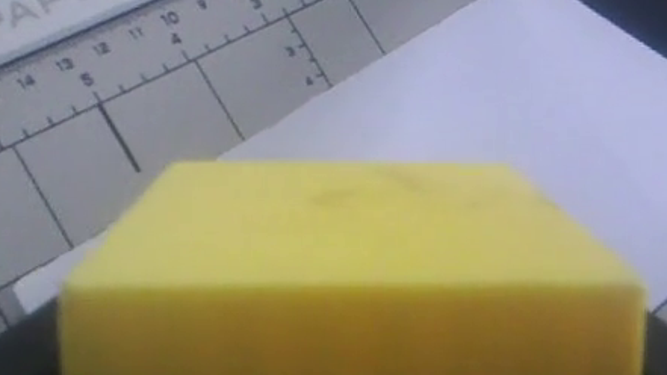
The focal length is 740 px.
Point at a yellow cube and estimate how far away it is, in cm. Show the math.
Position in the image: (347, 350)
Endpoints: (61, 350), (642, 350)
Apparent span = 642 - 61 = 581 px
Real span ≈ 6.3 cm
Depth = focal length × real span / apparent span = 740 × 6.3 / 581 = 8.0 cm
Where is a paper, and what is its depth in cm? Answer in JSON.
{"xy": [528, 83], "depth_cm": 22.8}
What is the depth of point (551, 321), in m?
0.082
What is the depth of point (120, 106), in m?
0.194
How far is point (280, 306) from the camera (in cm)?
7.9
